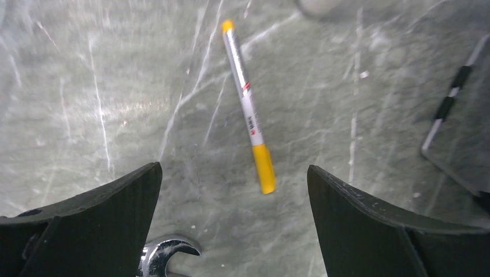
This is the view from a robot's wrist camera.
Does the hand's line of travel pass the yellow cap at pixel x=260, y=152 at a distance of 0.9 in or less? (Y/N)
N.
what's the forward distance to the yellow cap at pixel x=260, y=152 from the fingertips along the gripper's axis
4.4 cm along the approach axis.
